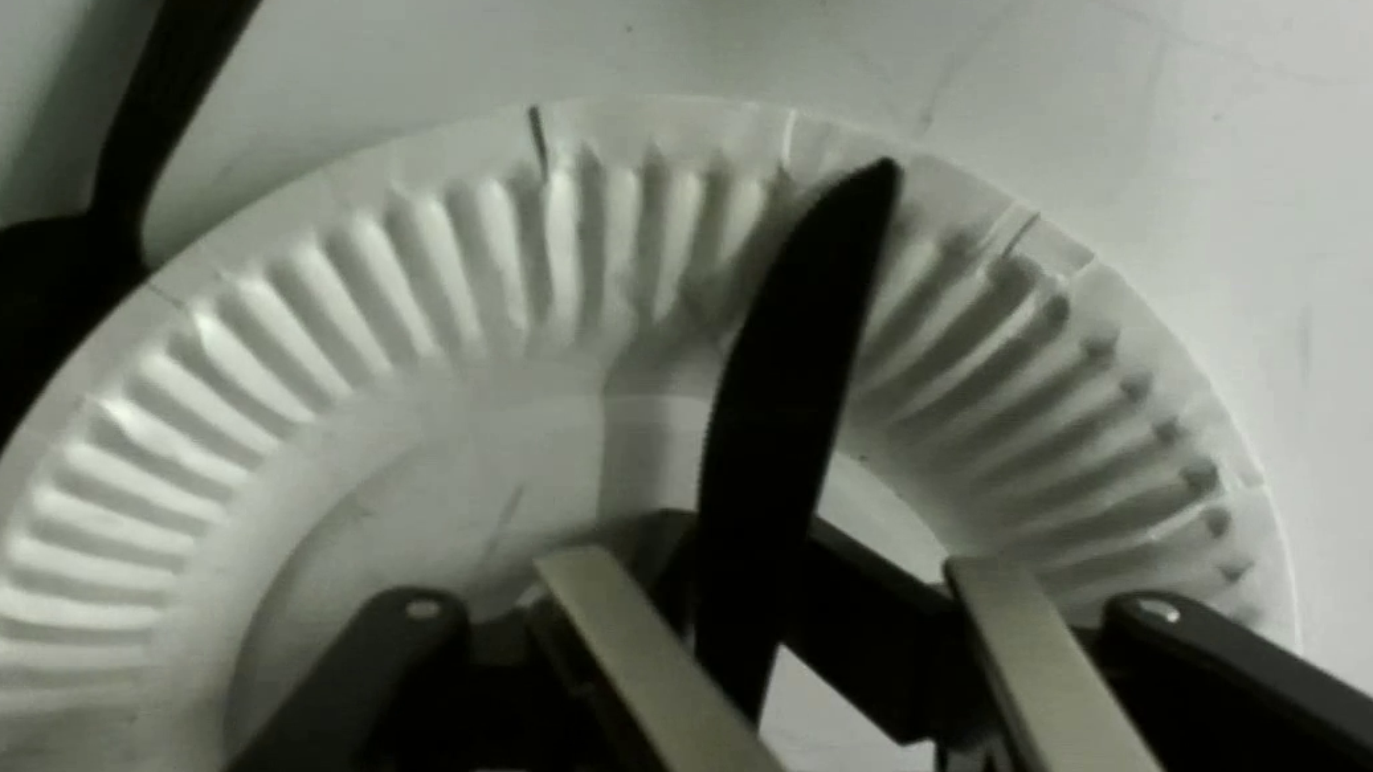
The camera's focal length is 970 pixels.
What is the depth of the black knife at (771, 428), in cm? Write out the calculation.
True span ≈ 1.8 cm
Edges: (712, 412), (833, 445)
Span in pixels = √((833 - 712)² + (445 - 412)²) = 125 px
Depth = focal length × true span / span in pixels = 970 × 1.8 / 125 = 14.0 cm
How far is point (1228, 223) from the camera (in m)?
0.154
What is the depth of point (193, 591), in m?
0.156
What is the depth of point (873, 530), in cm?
16.3
